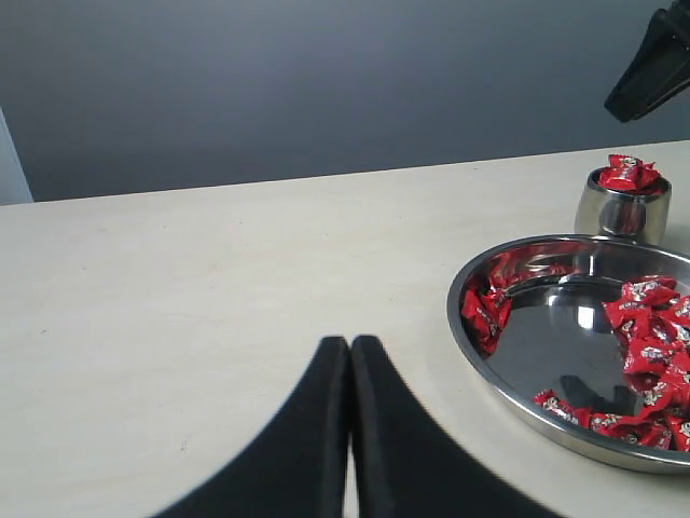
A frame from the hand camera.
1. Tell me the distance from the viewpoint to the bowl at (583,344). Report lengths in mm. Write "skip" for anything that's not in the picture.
It's roughly 421 millimeters from the lens.
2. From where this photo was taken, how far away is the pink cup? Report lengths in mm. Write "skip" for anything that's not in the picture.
skip
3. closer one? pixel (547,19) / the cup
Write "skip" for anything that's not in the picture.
The cup is closer to the camera.
